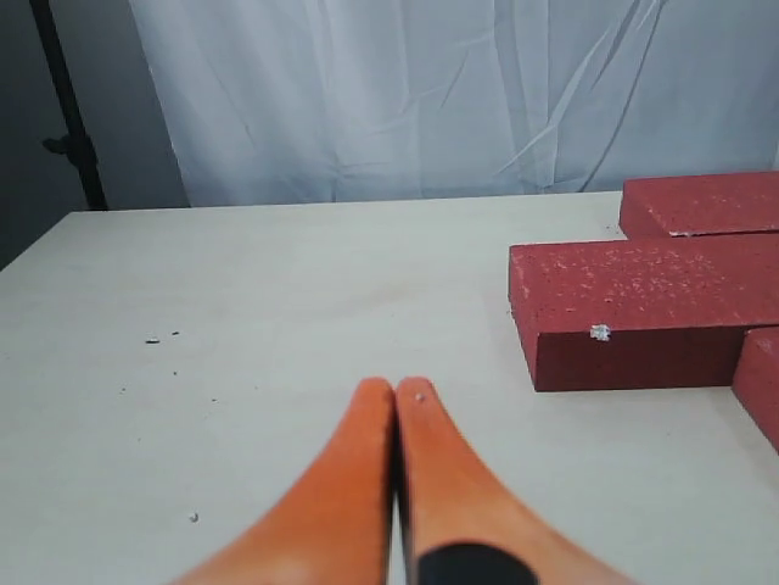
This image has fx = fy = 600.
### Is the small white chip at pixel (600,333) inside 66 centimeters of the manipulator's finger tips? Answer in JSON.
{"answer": true}

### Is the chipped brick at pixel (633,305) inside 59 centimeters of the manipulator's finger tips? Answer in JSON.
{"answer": true}

